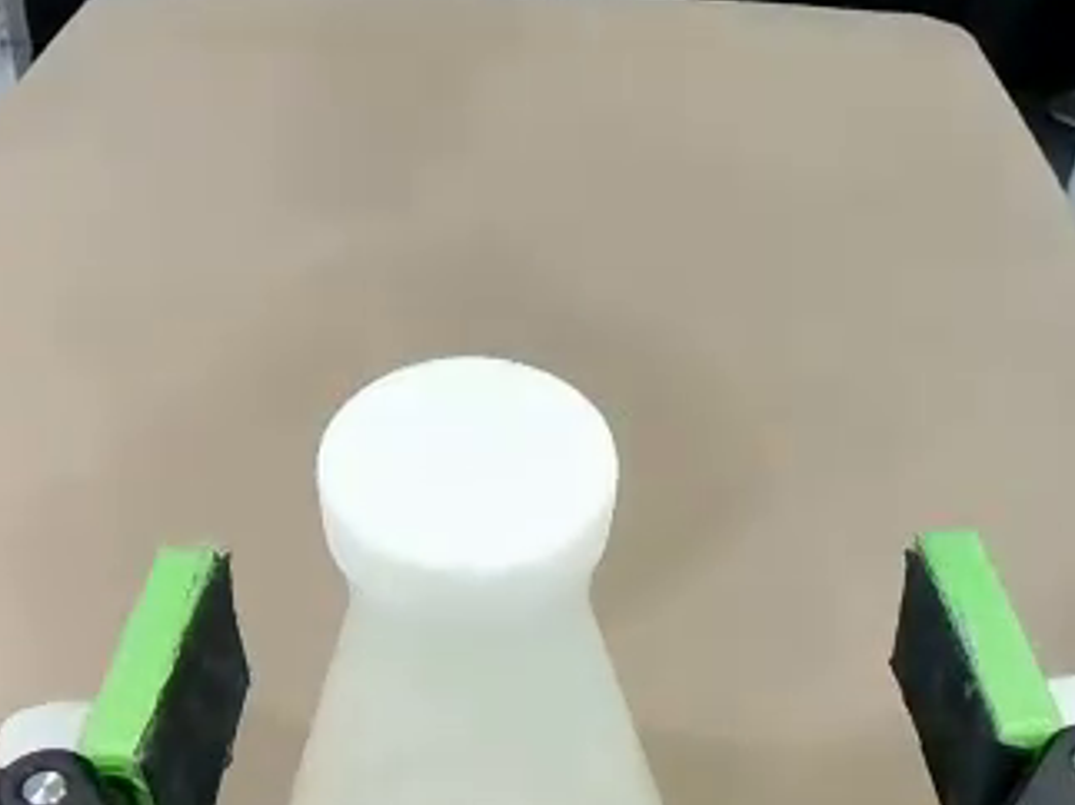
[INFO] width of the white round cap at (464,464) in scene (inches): 1.9
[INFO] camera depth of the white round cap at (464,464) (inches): 7.8
